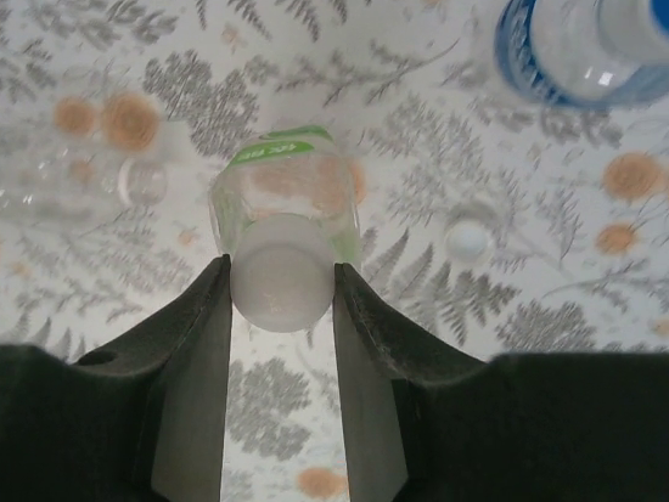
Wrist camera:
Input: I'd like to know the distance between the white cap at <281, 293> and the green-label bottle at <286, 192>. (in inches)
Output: I'd say 2.2 inches.
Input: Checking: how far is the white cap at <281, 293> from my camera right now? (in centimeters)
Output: That's 13.9 centimeters.
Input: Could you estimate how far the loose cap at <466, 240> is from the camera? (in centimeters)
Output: The depth is 30.6 centimeters.
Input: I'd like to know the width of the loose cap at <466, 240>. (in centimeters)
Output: I'd say 3.0 centimeters.
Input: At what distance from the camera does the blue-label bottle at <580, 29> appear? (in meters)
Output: The depth is 0.155 meters.
